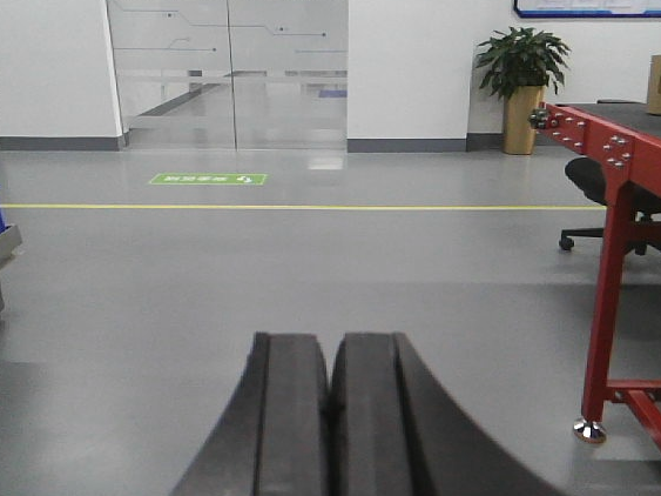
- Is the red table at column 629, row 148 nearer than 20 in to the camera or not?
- no
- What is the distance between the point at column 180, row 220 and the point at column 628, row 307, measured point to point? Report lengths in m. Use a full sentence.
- The point at column 628, row 307 lies at a distance from the point at column 180, row 220 of about 2.144 m.
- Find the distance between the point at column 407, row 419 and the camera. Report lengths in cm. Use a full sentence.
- Along the camera's viewing axis, the point at column 407, row 419 is 9.0 cm out.
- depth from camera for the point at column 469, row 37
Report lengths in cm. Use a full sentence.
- Seen from the camera, the point at column 469, row 37 lies at a depth of 436.5 cm.
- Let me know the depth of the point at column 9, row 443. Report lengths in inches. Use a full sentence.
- In this image, the depth of the point at column 9, row 443 is roughly 59.1 in.
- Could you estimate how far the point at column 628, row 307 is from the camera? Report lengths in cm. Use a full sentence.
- In camera coordinates, the point at column 628, row 307 has a depth of 214.9 cm.
